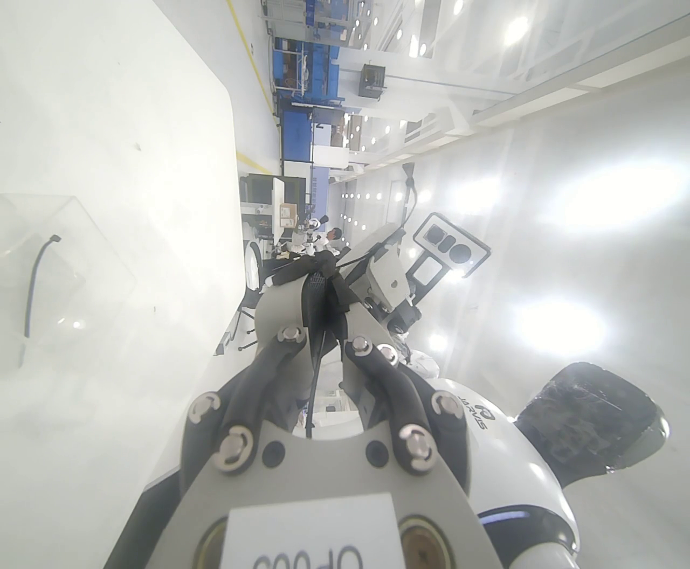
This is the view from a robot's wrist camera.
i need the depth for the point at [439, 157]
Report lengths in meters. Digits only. 5.54
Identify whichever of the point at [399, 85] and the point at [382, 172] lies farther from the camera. point at [382, 172]
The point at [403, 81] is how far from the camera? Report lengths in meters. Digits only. 4.46
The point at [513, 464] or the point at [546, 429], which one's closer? point at [513, 464]
